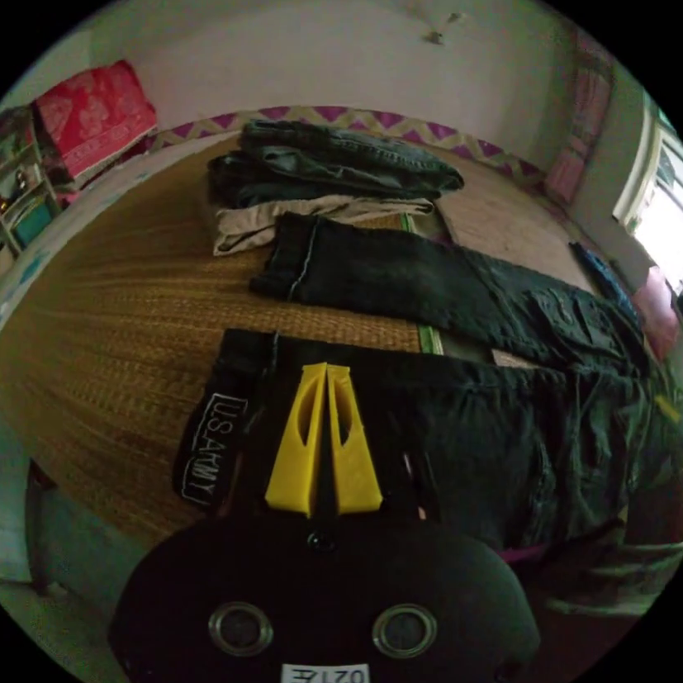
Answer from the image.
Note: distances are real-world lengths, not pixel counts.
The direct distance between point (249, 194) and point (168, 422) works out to 34 centimetres.
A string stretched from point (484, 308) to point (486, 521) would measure 28 centimetres.
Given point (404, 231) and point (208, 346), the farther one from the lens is point (404, 231).
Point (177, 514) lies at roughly 13 centimetres from the camera.
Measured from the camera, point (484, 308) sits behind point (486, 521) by 16 centimetres.
